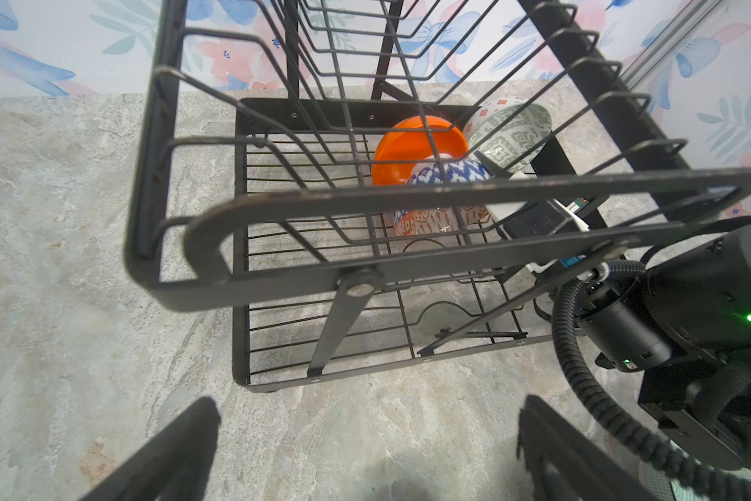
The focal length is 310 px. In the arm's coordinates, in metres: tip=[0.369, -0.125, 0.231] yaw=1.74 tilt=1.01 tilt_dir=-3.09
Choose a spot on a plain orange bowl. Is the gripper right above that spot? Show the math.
Plain orange bowl: pixel (402, 145)
Where the gripper would land: (321, 426)
Offset right in the picture ~ 0.062 m
Offset up in the picture ~ 0.239 m
Picture right, in the arm's axes = (cos(yaw), sin(yaw)) = (cos(1.74), sin(1.74)) = (-0.168, 0.986)
Picture up, in the arm's axes = (-sin(yaw), cos(yaw)) = (-0.986, -0.168)
Move = offset right * picture right + offset up * picture up = 0.062 * (-0.168, 0.986) + 0.239 * (-0.986, -0.168) = (-0.246, 0.021) m
New position = tip + move = (0.369, -0.125) + (-0.246, 0.021) = (0.123, -0.104) m
Length of the move = sqrt((-0.246)**2 + 0.021**2) = 0.247 m
Lined up (within 0.02 m)? 0.247 >= 0.02, so no
